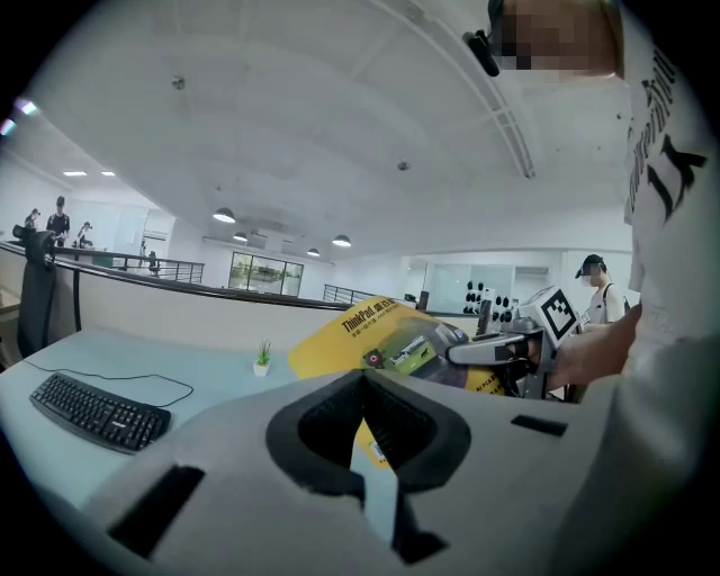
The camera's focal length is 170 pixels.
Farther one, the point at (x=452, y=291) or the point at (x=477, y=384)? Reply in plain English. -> The point at (x=452, y=291), by depth.
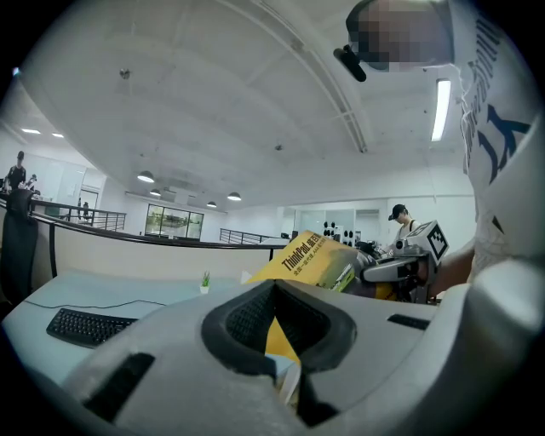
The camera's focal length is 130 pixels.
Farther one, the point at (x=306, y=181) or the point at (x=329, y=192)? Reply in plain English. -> The point at (x=306, y=181), by depth.
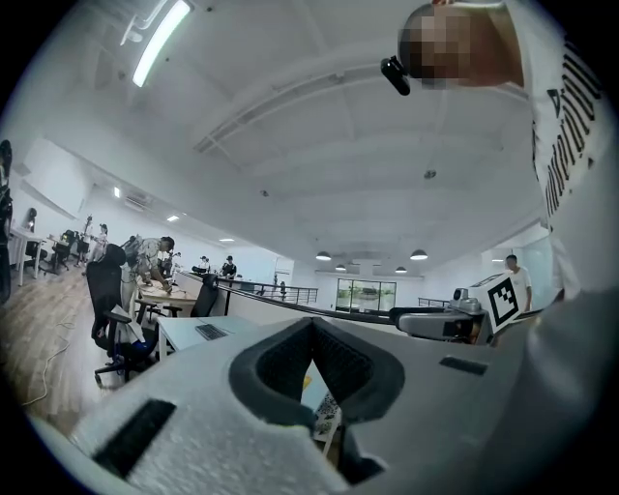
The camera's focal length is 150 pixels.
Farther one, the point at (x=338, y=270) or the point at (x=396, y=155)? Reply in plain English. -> The point at (x=338, y=270), by depth.
